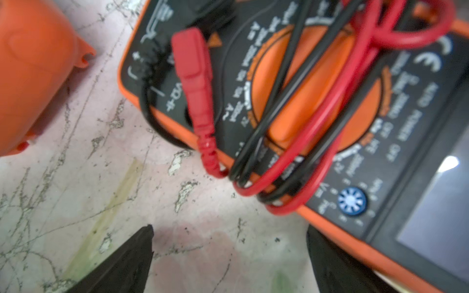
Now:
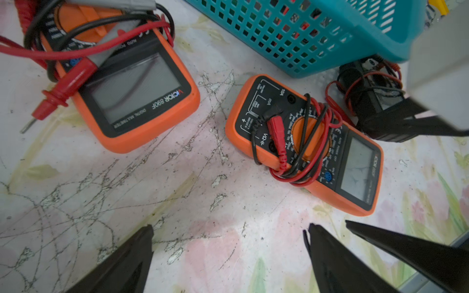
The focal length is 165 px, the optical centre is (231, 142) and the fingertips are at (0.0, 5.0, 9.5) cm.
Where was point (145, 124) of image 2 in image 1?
out of view
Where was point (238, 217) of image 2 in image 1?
[226, 213]
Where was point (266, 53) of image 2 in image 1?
out of view
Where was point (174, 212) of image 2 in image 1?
[122, 224]
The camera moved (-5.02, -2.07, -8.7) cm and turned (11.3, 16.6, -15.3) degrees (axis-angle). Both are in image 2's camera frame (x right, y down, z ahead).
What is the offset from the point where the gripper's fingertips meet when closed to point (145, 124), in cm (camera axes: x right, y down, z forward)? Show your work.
In image 1: out of view, so can't triangulate
Depth by eye ≈ 11.8 cm
Right of the camera = (x - centre x) * depth / focal length = (145 - 231) * 11.8 / 165 = -6.2 cm
Down from the camera = (y - centre y) * depth / focal length = (124 - 142) * 11.8 / 165 = -1.3 cm
From the fingertips = (right, down, depth) - fingertips = (-6.2, -1.3, 11.8) - (0.0, 5.0, 9.5) = (-6.2, -6.3, 2.3) cm
Between the fingers? no
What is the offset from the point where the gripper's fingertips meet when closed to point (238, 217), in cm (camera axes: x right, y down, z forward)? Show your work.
In image 1: (226, 213)
Lens distortion: small
With the camera's turn undone = (226, 213) rotated by (-11.3, -16.6, 15.3) degrees = (145, 251)
Parallax in x = 145 - 238 = -93 px
Pixels from centre = 145 - 231 = -86 px
Depth = (focal length * move right - pixels from centre * move ahead) / parallax = (165 * (-5.02) - (-86) * (-8.7)) / (-93) = (-828.3 - 748.2) / (-93) = -1576.5 / (-93) = 17.0 cm
Right of the camera ≈ 0.8 cm
Down from the camera ≈ 7.3 cm
From the fingertips = (right, down, depth) - fingertips = (0.8, 7.3, 17.0) - (0.0, 5.0, 9.5) = (0.8, 2.3, 7.5) cm
Between the fingers? no
